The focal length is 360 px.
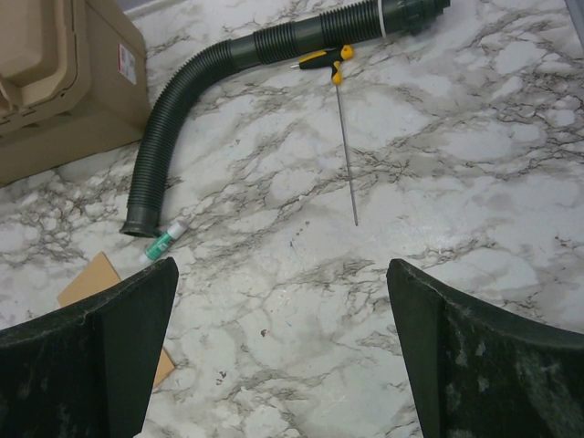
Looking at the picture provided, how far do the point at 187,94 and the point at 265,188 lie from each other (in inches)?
7.56

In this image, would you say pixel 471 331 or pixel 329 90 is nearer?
pixel 471 331

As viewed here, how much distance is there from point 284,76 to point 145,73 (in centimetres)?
24.1

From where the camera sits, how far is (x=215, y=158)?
0.541m

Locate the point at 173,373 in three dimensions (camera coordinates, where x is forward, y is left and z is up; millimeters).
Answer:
(495, 169, -212)

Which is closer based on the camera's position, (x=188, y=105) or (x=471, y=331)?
(x=471, y=331)

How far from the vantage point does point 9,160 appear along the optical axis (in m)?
0.557

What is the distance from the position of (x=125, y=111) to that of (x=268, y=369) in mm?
408

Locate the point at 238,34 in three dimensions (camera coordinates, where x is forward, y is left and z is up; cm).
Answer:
(57.3, 9.1, 30.2)

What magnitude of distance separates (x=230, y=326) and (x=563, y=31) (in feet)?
1.872

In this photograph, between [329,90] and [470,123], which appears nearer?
[470,123]

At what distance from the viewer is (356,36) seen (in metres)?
0.486

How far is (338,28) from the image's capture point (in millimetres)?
482

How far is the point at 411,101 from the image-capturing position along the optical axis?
18.76 inches

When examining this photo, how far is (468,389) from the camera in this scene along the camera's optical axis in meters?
0.082

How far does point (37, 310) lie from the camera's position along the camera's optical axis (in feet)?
1.894

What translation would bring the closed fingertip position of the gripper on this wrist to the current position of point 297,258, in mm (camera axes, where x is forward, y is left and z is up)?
(330, -9, -30)

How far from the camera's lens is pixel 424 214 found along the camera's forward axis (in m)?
0.446

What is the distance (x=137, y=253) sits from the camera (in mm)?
547

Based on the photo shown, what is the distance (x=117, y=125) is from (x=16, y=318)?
368mm

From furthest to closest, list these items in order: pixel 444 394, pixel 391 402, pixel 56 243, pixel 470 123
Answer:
pixel 56 243 → pixel 470 123 → pixel 391 402 → pixel 444 394

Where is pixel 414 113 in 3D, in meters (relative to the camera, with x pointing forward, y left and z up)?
(0.473, -0.159, 0.143)

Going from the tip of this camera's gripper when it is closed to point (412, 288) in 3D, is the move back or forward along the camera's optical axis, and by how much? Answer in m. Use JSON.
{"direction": "back", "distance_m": 0.032}

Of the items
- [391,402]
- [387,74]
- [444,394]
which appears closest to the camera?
[444,394]

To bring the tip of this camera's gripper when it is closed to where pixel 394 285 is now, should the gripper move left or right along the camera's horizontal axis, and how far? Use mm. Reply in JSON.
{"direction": "right", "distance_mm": 45}

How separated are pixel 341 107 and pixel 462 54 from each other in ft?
0.562

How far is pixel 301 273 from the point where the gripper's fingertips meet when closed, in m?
0.329
